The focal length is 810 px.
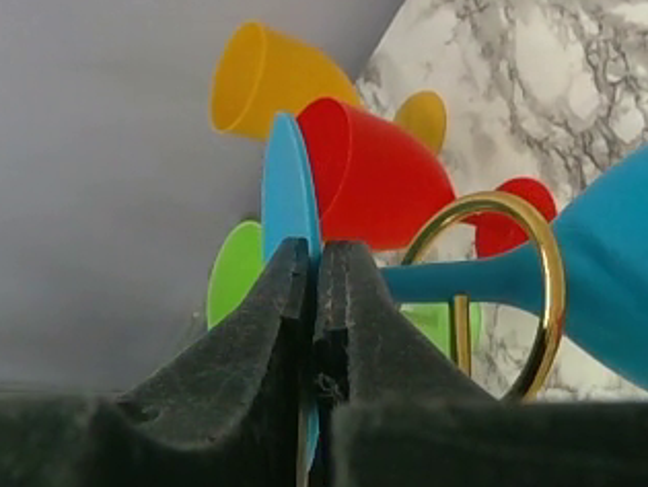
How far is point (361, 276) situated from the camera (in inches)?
4.77

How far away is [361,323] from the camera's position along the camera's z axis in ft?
0.33

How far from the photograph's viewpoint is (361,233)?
452 millimetres

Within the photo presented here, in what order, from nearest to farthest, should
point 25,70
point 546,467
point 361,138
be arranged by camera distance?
1. point 546,467
2. point 361,138
3. point 25,70

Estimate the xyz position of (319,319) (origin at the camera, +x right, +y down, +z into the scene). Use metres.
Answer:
(0.000, 0.010, 0.106)

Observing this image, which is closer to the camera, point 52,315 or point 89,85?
point 89,85

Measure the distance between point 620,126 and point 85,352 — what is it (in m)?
0.67

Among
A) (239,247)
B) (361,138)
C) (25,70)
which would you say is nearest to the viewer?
(361,138)

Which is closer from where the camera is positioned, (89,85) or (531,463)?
(531,463)

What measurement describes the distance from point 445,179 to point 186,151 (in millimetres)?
385

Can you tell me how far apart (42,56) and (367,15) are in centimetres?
29.6

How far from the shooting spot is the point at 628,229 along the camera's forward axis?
0.562 ft

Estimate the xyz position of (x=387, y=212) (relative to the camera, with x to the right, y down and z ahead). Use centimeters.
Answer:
(3.6, -1.8, 45.0)

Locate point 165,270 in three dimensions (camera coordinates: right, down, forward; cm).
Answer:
(-17.1, 2.7, 89.6)

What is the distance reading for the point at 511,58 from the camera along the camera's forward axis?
577 mm

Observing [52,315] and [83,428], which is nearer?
[83,428]

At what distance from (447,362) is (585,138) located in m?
0.45

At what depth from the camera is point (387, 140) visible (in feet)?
1.46

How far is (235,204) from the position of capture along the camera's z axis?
2.833ft

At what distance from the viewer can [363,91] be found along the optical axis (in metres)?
0.74

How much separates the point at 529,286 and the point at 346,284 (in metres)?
0.07

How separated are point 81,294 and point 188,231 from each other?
5.22 inches

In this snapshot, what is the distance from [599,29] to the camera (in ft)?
1.67
